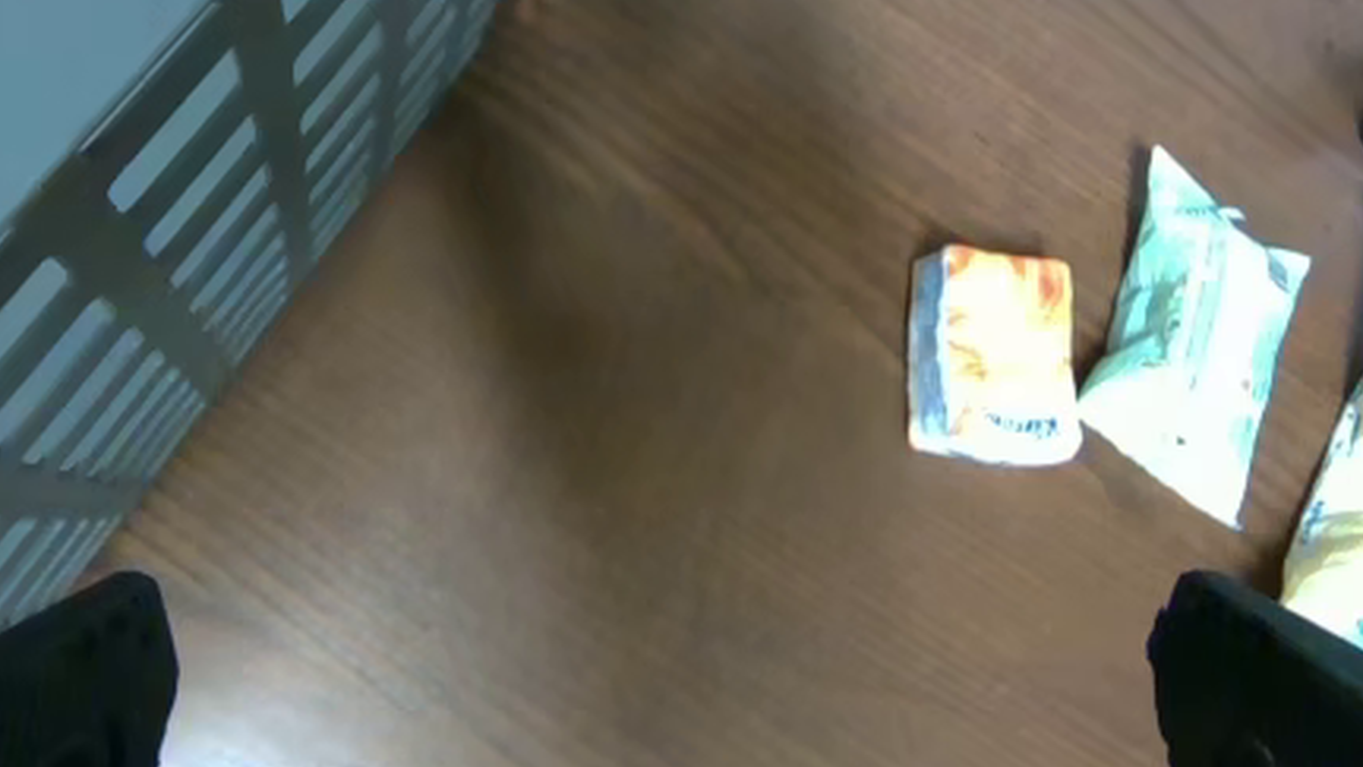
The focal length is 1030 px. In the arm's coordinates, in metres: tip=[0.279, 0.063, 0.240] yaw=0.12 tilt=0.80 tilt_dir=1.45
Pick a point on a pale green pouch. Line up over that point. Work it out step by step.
Pale green pouch: pixel (1175, 392)
Going straight down, the gripper lands at: (462, 614)
Offset right in the picture ≈ 0.243 m
Offset up in the picture ≈ 0.075 m
Picture right, in the arm's axes = (cos(yaw), sin(yaw)) = (cos(0.12), sin(0.12)) = (0.993, 0.120)
Picture up, in the arm's axes = (-sin(yaw), cos(yaw)) = (-0.120, 0.993)
Move = offset right × picture right + offset up × picture up = 0.243 × (0.993, 0.120) + 0.075 × (-0.120, 0.993) = (0.232, 0.104) m
New position = tip + move = (0.279, 0.063) + (0.232, 0.104) = (0.511, 0.167) m
Distance to move = √(0.232² + 0.104²) = 0.254 m
Lined up before the move (within 0.02 m)? 0.254 ≥ 0.02, so no
